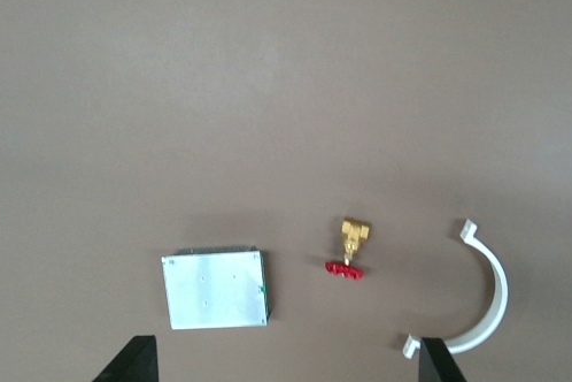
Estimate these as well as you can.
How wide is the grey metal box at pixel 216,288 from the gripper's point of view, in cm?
I'd estimate 13.6 cm.
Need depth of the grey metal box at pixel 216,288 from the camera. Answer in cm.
Close to 57.5 cm.
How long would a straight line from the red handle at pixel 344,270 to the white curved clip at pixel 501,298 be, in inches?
It comes to 8.1 in.
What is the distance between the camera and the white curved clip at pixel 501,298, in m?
It's about 0.568 m away.
